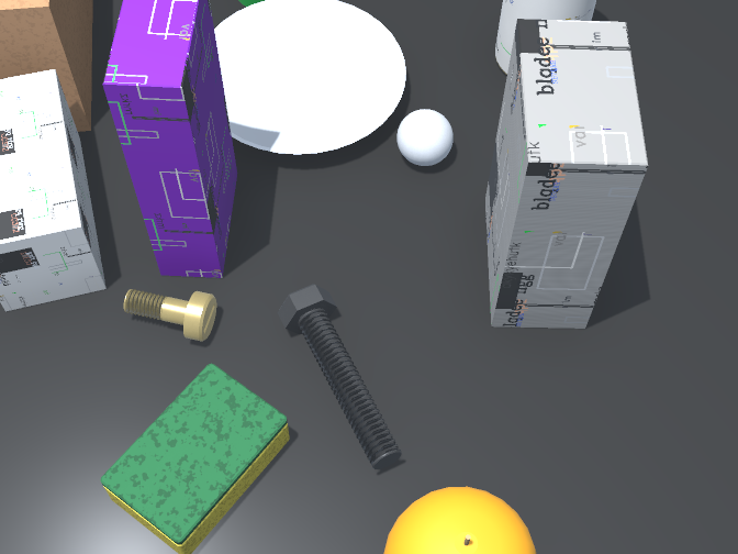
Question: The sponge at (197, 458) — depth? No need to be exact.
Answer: 591 mm

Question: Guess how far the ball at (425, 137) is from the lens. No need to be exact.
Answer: 710 mm

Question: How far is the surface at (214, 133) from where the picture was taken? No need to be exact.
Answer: 635 mm

